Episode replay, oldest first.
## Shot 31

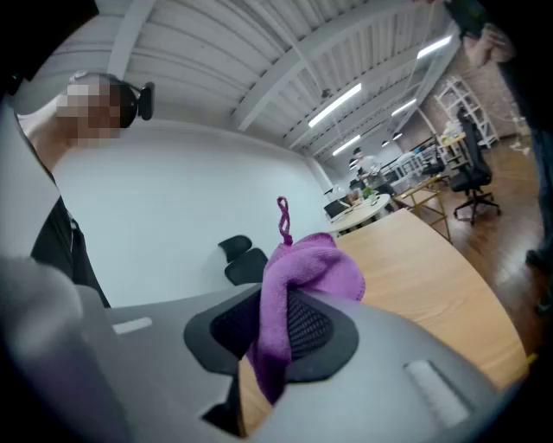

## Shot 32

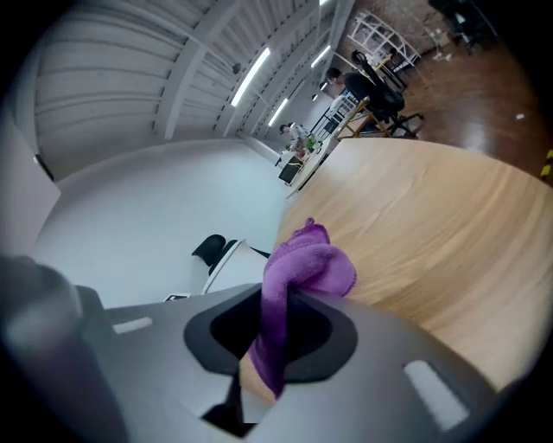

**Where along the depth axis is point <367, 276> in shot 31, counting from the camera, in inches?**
19.8 in

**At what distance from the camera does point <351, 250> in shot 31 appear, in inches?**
32.3 in

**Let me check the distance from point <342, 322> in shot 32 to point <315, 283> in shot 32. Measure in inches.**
1.6 in

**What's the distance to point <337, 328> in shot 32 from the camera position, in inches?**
2.1 in

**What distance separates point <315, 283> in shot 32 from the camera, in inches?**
3.8 in

